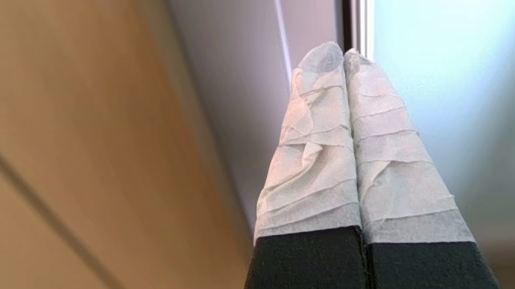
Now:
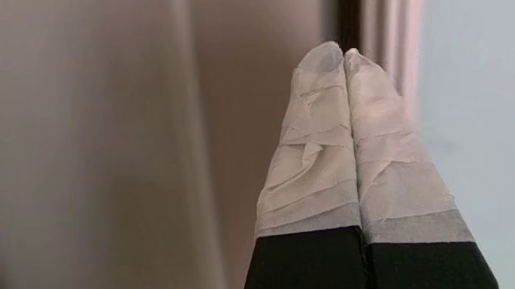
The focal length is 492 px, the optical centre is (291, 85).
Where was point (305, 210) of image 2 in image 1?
moved
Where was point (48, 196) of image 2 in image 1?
out of view
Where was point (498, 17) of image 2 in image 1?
out of view
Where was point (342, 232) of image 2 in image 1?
on the gripper
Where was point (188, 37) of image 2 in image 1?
out of view
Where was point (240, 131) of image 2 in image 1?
out of view
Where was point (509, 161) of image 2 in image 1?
out of view
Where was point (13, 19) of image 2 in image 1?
out of view
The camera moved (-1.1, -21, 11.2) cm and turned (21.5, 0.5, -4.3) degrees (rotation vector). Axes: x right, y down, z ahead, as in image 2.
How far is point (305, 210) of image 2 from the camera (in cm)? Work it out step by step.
Match in image 1: it moved, so can't triangulate
Depth by eye ≈ 8.9 cm
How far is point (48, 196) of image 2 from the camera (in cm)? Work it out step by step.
Match in image 1: out of view, so can't triangulate
Depth by eye ≈ 19.9 cm
